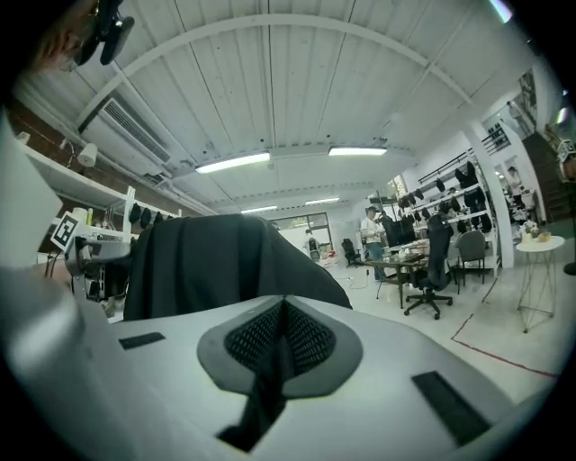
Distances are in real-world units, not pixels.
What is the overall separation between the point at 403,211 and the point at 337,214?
7.554 feet

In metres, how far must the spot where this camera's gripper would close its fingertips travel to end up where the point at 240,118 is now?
2.222

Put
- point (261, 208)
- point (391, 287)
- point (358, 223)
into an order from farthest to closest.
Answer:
point (358, 223), point (261, 208), point (391, 287)

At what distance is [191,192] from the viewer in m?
3.110

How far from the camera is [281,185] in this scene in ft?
12.451

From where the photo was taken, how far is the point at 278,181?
3.500 meters

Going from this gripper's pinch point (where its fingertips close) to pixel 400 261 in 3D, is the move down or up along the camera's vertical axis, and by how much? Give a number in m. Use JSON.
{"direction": "down", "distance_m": 0.377}

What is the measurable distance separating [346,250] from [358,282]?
2091 mm

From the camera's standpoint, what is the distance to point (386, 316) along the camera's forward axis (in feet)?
4.564

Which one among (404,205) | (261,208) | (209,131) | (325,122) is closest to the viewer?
(209,131)

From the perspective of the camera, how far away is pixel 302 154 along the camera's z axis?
2.246 meters

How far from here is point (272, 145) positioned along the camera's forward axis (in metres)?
2.185

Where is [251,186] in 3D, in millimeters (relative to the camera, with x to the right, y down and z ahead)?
(-968, -1163, 3546)

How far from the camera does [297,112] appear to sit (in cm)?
156.4

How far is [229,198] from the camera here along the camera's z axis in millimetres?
3970

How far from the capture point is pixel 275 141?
6.911 feet

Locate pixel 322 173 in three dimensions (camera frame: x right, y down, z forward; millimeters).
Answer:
(929, -1478, 3364)

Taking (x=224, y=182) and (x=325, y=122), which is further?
(x=224, y=182)

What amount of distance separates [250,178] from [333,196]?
108.63 inches

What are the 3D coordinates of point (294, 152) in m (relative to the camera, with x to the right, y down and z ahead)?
(0.134, -1.371, 2.234)

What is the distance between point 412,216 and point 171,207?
5.539 meters

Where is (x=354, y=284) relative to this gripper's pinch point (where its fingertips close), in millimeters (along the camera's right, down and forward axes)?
(1606, 1271, 2829)

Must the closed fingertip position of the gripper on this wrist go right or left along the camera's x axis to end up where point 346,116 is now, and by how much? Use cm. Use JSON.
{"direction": "right", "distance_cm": 92.5}

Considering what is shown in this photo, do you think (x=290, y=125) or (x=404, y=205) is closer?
(x=290, y=125)

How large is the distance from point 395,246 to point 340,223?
9.492ft

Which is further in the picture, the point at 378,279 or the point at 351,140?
the point at 378,279

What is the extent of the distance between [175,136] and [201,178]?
50.57 inches
